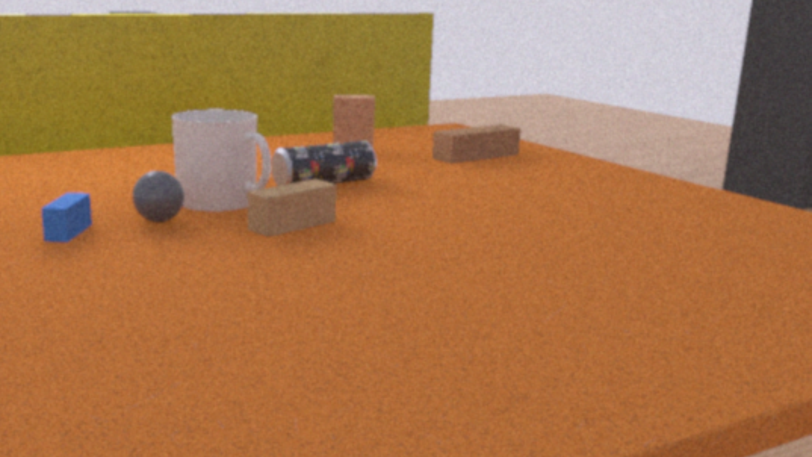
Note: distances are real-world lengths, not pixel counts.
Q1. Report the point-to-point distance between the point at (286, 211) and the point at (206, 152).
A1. 5.3 in

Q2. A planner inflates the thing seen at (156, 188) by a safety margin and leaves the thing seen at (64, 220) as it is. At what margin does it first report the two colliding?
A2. 1.7 in

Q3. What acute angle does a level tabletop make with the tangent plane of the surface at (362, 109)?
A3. 90 degrees

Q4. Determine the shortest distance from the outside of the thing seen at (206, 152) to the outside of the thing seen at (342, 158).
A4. 1.8 in

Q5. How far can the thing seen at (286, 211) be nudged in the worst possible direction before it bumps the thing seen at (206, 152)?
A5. 1.8 in

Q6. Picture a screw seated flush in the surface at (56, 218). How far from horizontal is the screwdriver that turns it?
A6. 0 degrees

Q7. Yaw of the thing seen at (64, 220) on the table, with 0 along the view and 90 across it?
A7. 1 degree

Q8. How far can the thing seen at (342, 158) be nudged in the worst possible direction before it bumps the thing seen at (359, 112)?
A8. 6.1 in

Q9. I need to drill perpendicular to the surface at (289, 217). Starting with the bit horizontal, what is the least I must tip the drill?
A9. 0 degrees

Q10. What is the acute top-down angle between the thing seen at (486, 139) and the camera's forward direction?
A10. 50 degrees

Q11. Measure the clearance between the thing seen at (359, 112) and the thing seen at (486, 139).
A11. 3.7 in

